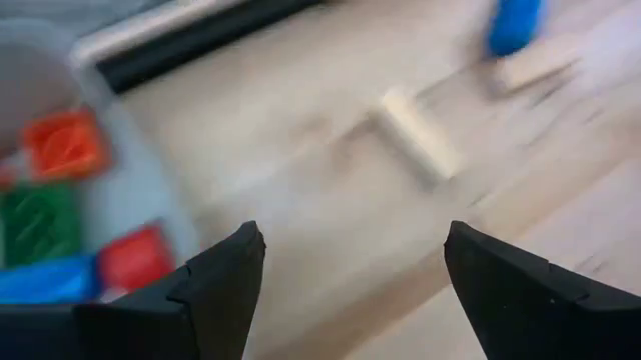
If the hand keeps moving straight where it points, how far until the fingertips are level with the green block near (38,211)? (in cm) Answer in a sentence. I'd say 6.6 centimeters.
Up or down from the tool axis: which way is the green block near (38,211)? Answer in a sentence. Move the gripper down.
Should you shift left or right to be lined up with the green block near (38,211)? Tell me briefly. Should be left.
